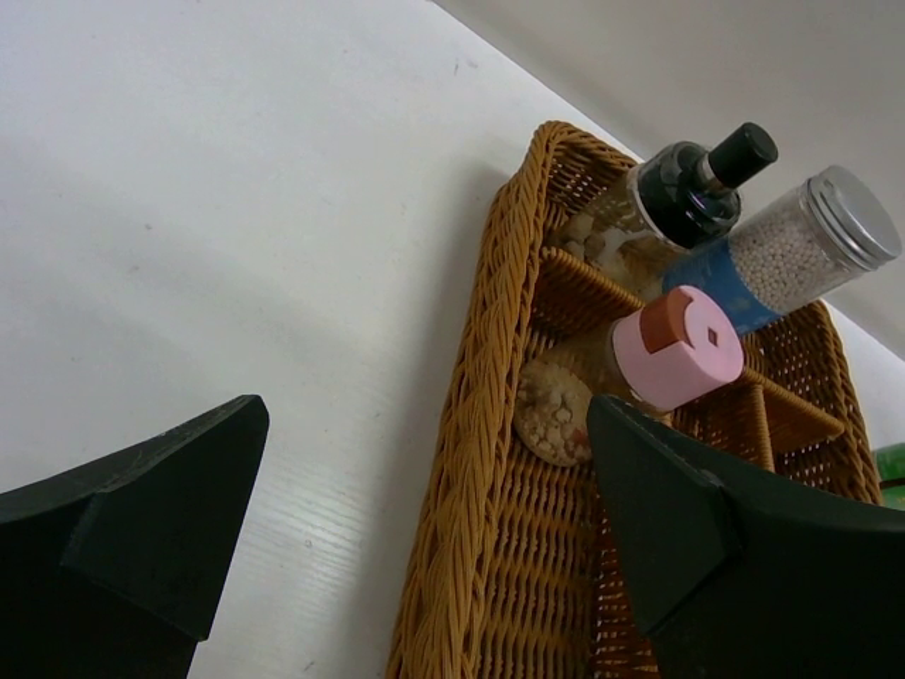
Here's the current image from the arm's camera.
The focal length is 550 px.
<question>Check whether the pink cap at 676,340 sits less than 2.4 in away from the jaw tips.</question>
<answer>no</answer>
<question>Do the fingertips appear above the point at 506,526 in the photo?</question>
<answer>yes</answer>
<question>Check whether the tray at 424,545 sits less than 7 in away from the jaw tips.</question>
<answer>yes</answer>
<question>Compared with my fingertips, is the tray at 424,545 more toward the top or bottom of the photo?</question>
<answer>bottom</answer>
